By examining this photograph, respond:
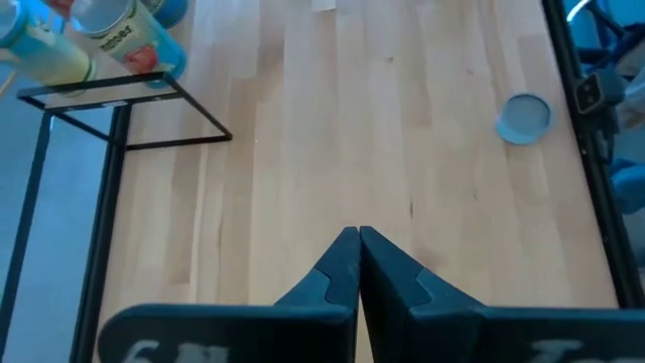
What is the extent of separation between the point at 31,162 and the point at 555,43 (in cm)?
221.7

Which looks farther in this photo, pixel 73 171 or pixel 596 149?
pixel 73 171

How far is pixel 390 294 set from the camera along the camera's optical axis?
6.8 centimetres

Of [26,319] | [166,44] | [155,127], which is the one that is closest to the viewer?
[166,44]

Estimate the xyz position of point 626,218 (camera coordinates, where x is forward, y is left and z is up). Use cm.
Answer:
(109.0, -101.7, -11.3)

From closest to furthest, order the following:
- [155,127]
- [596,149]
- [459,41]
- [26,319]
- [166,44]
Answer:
1. [166,44]
2. [596,149]
3. [459,41]
4. [155,127]
5. [26,319]

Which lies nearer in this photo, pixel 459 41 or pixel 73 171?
pixel 459 41

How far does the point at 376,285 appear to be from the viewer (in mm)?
79

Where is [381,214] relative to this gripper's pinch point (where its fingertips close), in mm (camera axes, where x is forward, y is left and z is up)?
(357, -70, -23)

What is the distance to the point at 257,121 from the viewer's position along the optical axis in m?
0.543

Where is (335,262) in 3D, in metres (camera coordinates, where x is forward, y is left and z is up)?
(0.077, -0.002, -0.018)

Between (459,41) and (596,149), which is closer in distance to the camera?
(596,149)

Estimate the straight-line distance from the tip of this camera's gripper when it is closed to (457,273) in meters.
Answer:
0.372

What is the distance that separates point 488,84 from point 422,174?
0.176m

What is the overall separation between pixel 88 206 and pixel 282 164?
1.485 m

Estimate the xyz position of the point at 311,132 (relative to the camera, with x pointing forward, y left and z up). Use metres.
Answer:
(0.521, 0.021, 0.083)

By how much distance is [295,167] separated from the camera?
50.9cm

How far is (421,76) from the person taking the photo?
0.515 meters

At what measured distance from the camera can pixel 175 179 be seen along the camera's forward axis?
0.540m

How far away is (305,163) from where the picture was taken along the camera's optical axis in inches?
19.99

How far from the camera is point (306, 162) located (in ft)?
1.666

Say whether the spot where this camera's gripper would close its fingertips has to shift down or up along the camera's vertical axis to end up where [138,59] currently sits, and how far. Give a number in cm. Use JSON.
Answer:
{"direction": "up", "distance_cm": 15.8}

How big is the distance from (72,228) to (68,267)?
0.182m

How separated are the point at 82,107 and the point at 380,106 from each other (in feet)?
1.379

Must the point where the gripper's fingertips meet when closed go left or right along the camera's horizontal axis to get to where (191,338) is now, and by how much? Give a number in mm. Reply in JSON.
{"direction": "left", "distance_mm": 25}

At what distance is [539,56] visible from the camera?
0.492 metres

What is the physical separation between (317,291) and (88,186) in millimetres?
1902
